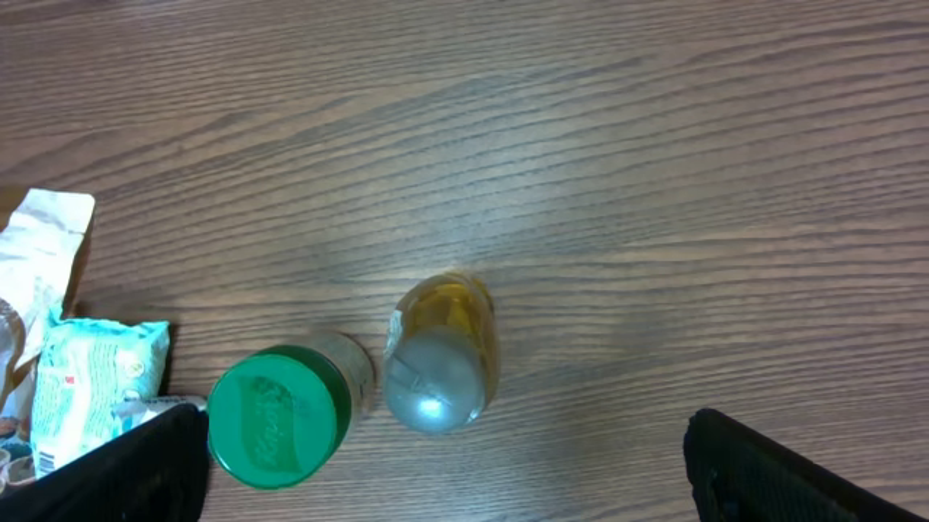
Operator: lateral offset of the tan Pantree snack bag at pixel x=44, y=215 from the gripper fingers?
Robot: Just about 27.7 cm to the left.
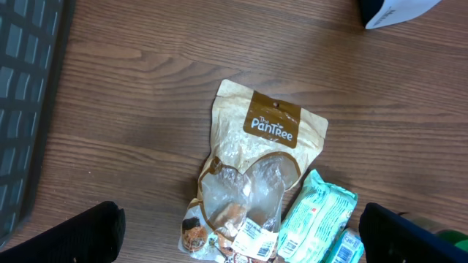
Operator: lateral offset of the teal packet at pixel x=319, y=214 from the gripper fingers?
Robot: Just about 10.8 cm to the right.
